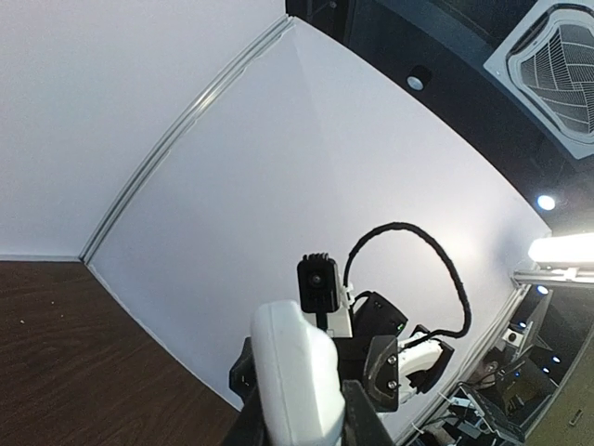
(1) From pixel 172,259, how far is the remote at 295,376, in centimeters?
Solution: I'd say 78.6 cm.
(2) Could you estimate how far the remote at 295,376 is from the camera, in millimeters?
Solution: Around 67 mm.
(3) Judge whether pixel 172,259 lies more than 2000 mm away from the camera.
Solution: no
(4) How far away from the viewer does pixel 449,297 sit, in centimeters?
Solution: It's 75.0 cm away.
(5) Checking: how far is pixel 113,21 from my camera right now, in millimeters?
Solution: Its depth is about 401 mm.
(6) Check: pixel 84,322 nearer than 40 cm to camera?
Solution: no
